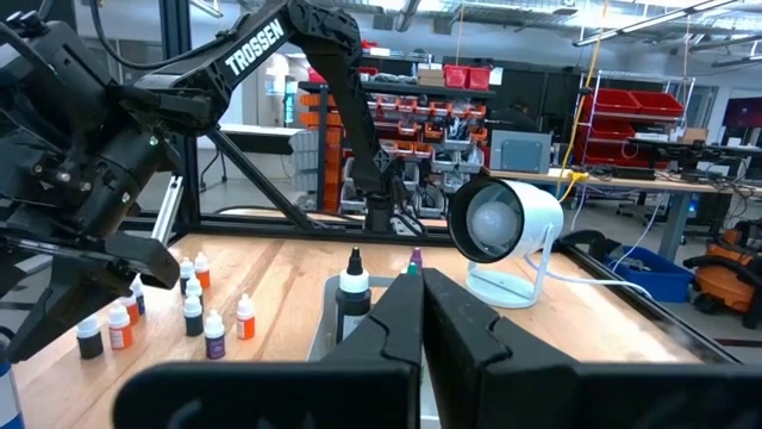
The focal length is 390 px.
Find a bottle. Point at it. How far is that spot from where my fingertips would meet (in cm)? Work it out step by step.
Where the fingertips would meet: pixel (420, 282), depth ≈ 10.9 cm
Bottle: pixel (353, 292), depth ≈ 35.9 cm
Ahead = object depth − fingertip depth = 35.9 − 10.9 = 25.0 cm
Right of the fingertips ≈ -3.8 cm
Down from the fingertips ≈ 5.2 cm
Straight-line distance = √(ahead² + right² + down²) = √(25.0² + (-3.8)² + 5.2²) = 25.8 cm
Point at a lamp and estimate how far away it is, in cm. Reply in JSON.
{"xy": [506, 215], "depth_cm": 50.0}
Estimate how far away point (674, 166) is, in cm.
332.5
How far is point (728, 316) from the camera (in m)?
2.276
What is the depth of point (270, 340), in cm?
42.1
